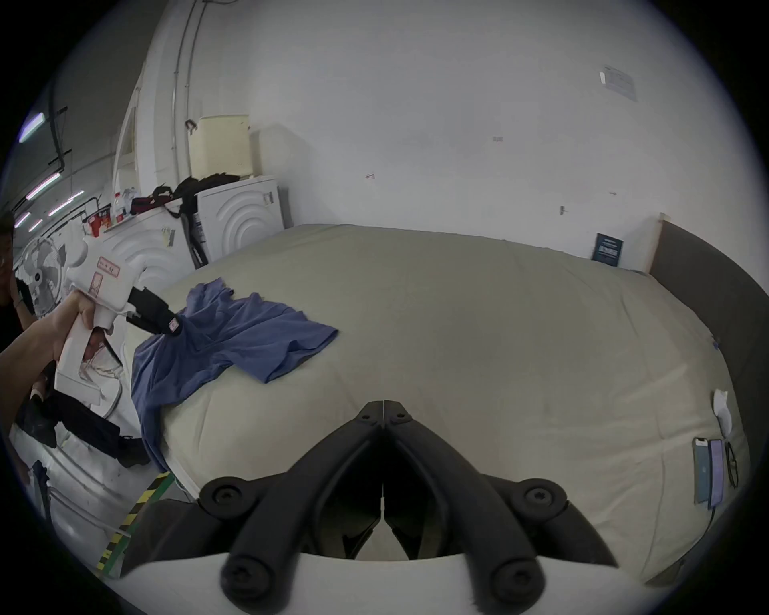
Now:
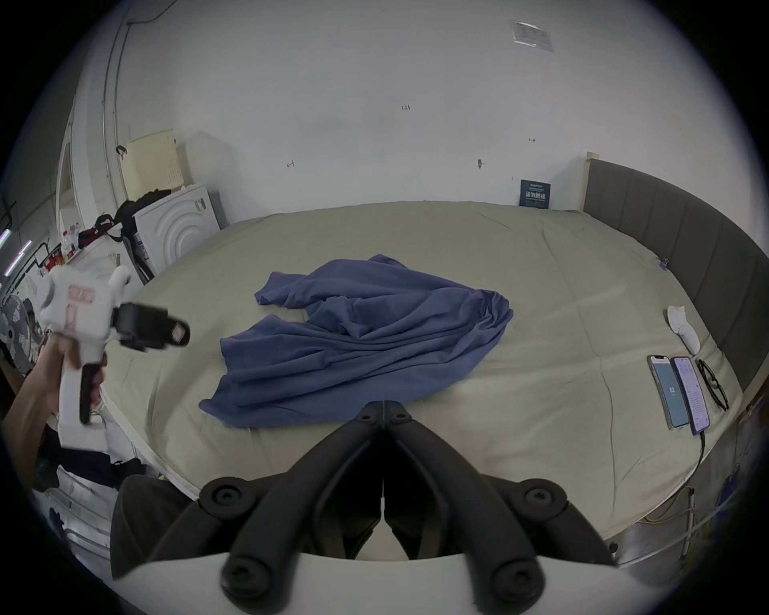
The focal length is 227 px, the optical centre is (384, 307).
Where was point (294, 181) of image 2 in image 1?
[370, 194]
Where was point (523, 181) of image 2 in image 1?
[598, 235]
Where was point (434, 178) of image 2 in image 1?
[515, 218]
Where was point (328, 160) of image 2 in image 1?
[410, 180]
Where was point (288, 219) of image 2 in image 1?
[363, 233]
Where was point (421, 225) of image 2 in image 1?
[511, 271]
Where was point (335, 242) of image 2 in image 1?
[425, 274]
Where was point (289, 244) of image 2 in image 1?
[371, 264]
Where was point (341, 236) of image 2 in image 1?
[430, 268]
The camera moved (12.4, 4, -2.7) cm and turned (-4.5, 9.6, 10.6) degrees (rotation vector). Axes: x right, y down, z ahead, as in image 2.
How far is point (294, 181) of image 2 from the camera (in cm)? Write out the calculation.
In image 1: (370, 194)
Lens distortion: too large to triangulate
Depth by eye ≈ 107.0 cm
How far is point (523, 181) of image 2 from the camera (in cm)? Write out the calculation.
In image 1: (598, 235)
Lens distortion: too large to triangulate
Depth by eye ≈ 87.8 cm
